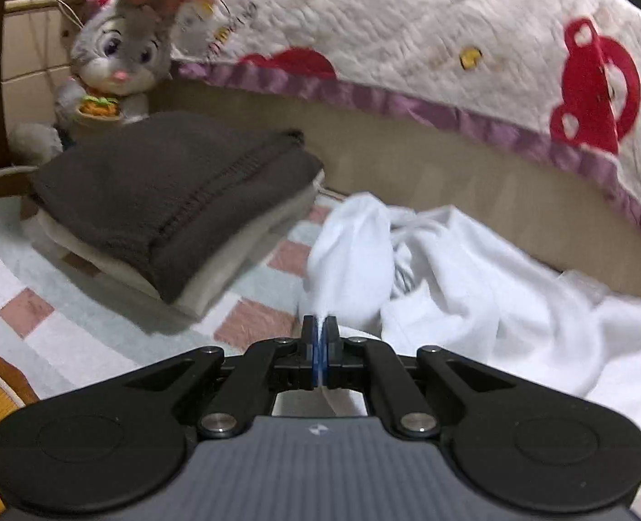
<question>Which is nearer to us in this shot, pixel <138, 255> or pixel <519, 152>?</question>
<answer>pixel <138, 255></answer>
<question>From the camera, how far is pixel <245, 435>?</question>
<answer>59 mm</answer>
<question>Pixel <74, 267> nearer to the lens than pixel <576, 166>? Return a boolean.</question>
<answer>true</answer>
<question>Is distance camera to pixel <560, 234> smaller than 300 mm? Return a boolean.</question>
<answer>false</answer>
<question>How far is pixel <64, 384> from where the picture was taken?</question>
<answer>229 mm</answer>
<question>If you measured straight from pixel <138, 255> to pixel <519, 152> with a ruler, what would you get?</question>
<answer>562 mm</answer>
